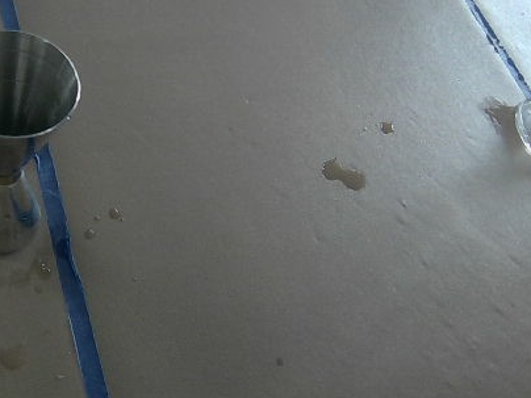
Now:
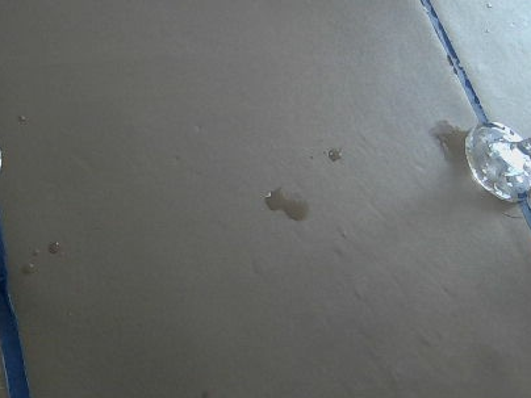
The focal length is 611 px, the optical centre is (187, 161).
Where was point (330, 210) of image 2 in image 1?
[388, 180]
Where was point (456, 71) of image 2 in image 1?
[497, 50]
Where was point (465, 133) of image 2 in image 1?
[514, 108]
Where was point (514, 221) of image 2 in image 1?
out of view
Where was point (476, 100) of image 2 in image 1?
[520, 77]
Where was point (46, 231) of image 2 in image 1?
[106, 198]
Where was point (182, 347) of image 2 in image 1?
[250, 313]
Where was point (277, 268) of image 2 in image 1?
[341, 236]
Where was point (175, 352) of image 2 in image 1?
[244, 318]
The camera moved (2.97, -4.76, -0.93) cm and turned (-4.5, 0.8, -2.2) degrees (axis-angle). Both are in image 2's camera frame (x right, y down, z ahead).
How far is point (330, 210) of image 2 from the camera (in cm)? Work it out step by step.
In image 1: (388, 180)
Lens distortion: small
Without the rotation = (388, 180) rotated by (4.5, -0.8, 2.2) degrees = (379, 140)
Shift in y = 140 - 210 = -70 px
Pixels from centre = 140 - 161 = -21 px
Depth = (focal length · move down - pixels from centre · move ahead) / shift = (611 · (-4.76) - (-21) · (-0.93)) / (-70) = (-2908.36 - 19.53) / (-70) = -2927.89 / (-70) = 41.8 cm
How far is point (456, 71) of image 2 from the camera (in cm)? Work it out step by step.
In image 1: (497, 50)
Lens distortion: small
Without the rotation = (497, 50) rotated by (4.5, -0.8, 2.2) degrees = (496, 13)
Shift in y = 13 - 71 = -58 px
Pixels from centre = 13 - 161 = -148 px
Depth = (focal length · move down - pixels from centre · move ahead) / shift = (611 · (-4.76) - (-148) · (-0.93)) / (-58) = (-2908.36 - 137.64) / (-58) = -3046 / (-58) = 52.5 cm
